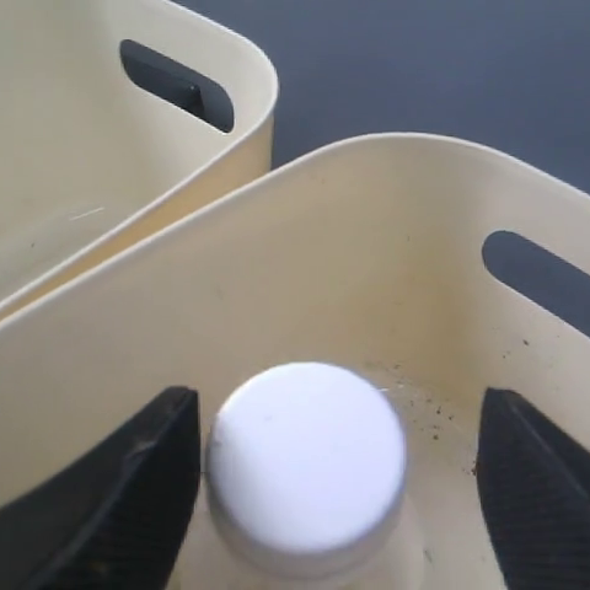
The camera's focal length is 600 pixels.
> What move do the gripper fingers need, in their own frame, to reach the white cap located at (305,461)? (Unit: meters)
Left by 0.008 metres, down by 0.005 metres, back by 0.003 metres.
